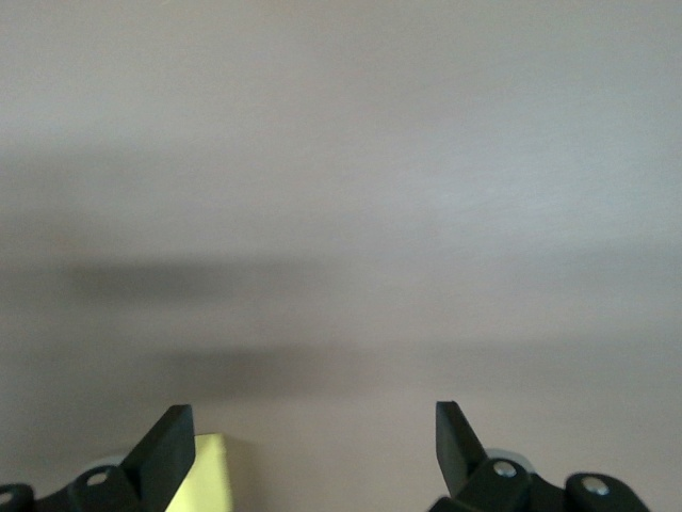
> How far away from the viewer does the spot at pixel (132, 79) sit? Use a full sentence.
Measured from the camera, the spot at pixel (132, 79) is 0.298 meters away.
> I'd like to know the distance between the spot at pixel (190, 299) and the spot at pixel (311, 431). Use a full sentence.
The spot at pixel (190, 299) and the spot at pixel (311, 431) are 0.136 meters apart.
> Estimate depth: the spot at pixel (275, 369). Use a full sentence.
In this image, the depth of the spot at pixel (275, 369) is roughly 0.311 meters.
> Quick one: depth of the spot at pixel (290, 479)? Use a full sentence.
The depth of the spot at pixel (290, 479) is 0.316 meters.
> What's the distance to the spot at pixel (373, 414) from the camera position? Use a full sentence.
The camera sees the spot at pixel (373, 414) at a depth of 0.311 meters.
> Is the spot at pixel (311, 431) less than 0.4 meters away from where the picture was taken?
Yes.
